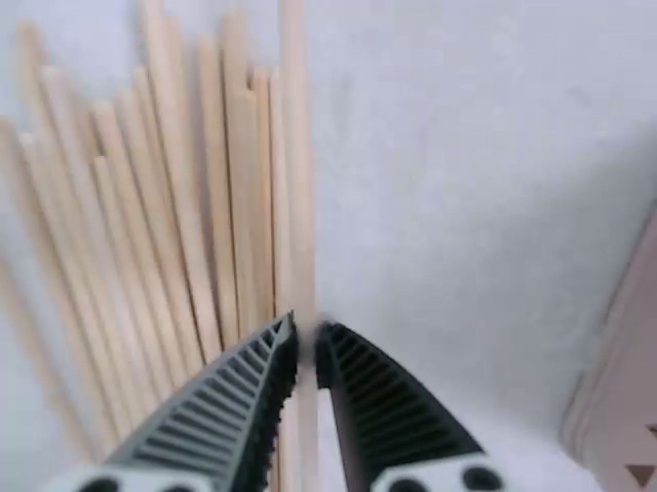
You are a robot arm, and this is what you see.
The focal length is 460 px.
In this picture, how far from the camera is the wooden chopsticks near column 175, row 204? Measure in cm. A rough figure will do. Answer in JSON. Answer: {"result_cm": 13}
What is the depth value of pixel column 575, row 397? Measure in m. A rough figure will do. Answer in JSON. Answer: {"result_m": 0.17}
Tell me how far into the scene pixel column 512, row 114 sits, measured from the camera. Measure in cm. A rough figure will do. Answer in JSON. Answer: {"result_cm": 13}
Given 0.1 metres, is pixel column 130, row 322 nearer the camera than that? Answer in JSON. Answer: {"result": false}
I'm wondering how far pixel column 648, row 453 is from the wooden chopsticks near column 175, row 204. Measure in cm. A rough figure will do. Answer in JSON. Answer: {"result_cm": 15}
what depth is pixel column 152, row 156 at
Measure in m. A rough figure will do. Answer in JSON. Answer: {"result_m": 0.13}
